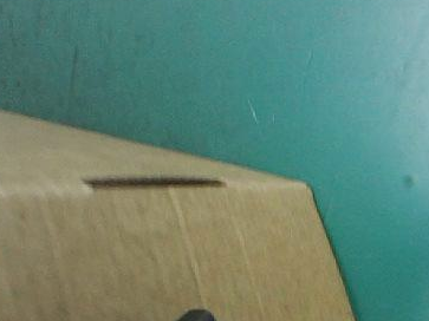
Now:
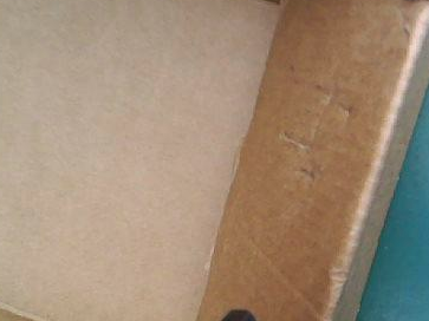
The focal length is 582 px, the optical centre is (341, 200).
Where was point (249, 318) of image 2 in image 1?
on the gripper
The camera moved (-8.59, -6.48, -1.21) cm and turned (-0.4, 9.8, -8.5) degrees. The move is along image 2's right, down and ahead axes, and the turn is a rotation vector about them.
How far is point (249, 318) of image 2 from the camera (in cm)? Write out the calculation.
Same point in image 1: it moves with the camera, so can't triangulate
Depth ≈ 11.3 cm
